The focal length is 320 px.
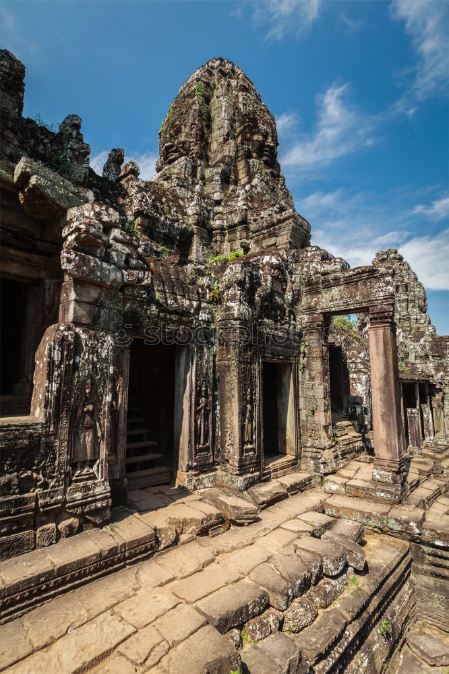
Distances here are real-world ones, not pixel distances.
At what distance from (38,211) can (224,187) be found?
7.80 meters

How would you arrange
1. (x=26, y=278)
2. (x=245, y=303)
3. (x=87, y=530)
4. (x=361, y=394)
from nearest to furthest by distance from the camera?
(x=87, y=530) → (x=26, y=278) → (x=245, y=303) → (x=361, y=394)

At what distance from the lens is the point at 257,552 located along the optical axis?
423 centimetres

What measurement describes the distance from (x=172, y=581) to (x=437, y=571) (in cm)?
475

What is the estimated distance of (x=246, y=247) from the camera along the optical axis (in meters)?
9.40

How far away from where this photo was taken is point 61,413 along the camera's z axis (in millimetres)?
3748

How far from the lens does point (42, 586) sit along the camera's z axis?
3.02 meters

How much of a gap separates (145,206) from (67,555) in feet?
23.9

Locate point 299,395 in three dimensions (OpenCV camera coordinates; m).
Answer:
(1.86, 1.46, 8.02)

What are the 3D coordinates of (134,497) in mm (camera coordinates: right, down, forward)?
(-1455, 2599, 5230)

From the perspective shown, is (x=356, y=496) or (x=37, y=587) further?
(x=356, y=496)

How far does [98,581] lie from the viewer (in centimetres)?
340

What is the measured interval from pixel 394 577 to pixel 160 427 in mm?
5637

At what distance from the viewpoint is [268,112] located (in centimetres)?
1334

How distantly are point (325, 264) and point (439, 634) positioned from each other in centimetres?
707

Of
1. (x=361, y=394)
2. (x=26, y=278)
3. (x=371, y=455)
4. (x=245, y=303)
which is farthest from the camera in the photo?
(x=361, y=394)

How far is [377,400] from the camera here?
6.89 m

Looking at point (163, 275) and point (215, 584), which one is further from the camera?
point (163, 275)

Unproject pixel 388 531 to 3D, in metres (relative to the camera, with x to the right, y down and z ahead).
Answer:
(2.86, 3.39, 5.64)

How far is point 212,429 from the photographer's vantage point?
6188mm

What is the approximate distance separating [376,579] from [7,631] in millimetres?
4265

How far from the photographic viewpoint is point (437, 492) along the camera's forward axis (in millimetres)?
7418

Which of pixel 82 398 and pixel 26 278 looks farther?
pixel 26 278
